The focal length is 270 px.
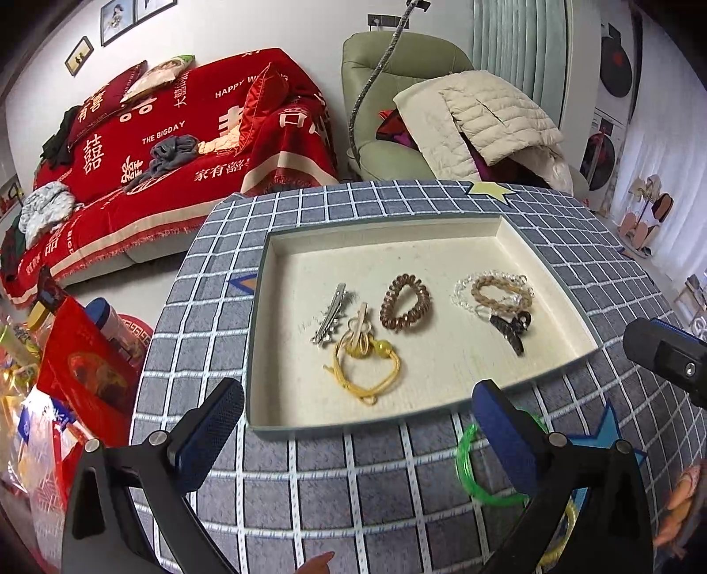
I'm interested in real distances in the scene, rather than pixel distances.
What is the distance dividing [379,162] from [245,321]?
2.037 feet

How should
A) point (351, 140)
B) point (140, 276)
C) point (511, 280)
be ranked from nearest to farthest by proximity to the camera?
point (511, 280), point (351, 140), point (140, 276)

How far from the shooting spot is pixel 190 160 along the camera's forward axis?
0.94 metres

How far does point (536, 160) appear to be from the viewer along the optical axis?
1.970 ft

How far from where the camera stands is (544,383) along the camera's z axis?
183mm

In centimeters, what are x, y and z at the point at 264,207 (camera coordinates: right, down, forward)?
(-14.3, -14.8, 39.1)

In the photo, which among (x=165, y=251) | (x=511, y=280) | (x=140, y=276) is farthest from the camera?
(x=140, y=276)

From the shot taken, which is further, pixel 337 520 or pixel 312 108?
pixel 312 108

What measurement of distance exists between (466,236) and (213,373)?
0.32 meters

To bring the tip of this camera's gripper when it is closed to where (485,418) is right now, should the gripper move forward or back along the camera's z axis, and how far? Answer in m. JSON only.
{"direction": "back", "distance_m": 0.039}

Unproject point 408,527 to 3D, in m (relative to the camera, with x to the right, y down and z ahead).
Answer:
(0.033, 0.142, 0.126)

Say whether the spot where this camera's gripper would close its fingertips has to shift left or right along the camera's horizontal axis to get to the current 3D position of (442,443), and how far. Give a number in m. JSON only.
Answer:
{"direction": "right", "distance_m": 0.059}

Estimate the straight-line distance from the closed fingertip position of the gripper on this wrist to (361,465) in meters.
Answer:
0.08

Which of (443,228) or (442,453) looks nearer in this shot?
(442,453)

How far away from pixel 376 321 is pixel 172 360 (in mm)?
196

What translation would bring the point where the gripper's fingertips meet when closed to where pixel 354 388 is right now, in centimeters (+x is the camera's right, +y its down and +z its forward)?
(-0.1, 2.7, 5.8)

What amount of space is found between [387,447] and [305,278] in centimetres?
17.9

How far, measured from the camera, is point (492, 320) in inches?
8.68

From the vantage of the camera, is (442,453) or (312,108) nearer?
(442,453)

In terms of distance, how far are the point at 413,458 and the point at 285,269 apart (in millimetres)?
221

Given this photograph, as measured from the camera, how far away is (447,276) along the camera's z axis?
0.27m

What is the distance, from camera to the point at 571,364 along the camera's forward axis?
165 mm

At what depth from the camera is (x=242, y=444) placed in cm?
16.5

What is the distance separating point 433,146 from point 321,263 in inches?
22.38

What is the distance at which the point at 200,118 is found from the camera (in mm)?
1037

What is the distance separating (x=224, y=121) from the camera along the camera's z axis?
3.485 ft

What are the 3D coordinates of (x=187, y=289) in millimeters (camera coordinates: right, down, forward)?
(-193, -15, 268)
